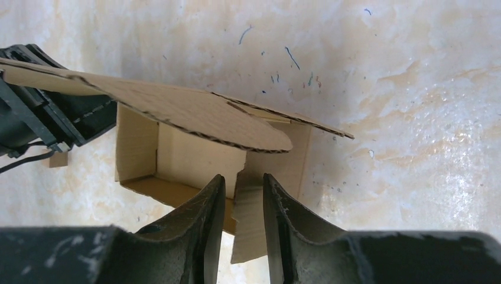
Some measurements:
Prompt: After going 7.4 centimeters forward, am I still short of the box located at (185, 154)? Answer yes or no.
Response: yes

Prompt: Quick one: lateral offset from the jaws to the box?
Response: left by 7.0 centimeters

